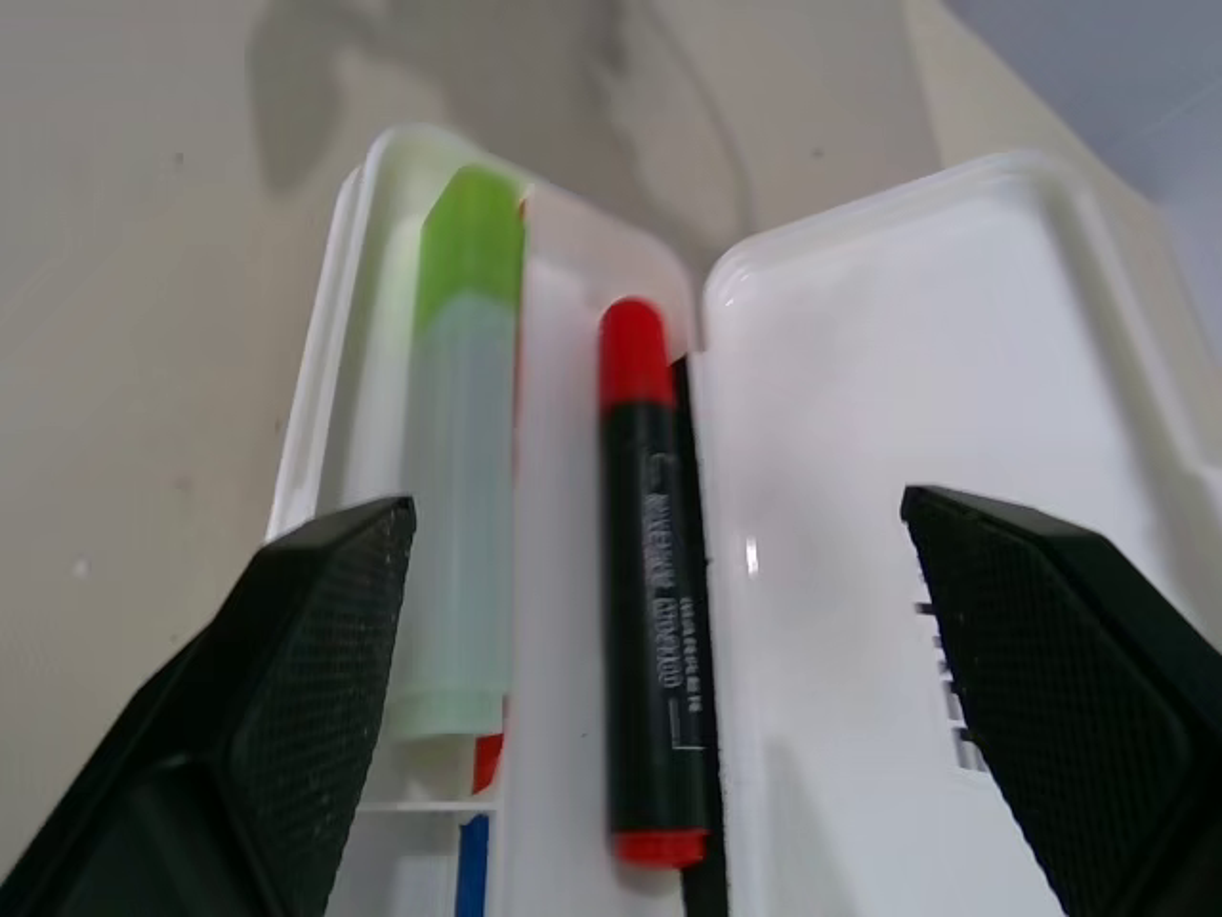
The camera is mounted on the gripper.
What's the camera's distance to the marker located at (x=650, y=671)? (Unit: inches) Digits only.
5.5

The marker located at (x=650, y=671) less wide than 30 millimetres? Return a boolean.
True

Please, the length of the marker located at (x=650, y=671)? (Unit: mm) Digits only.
122

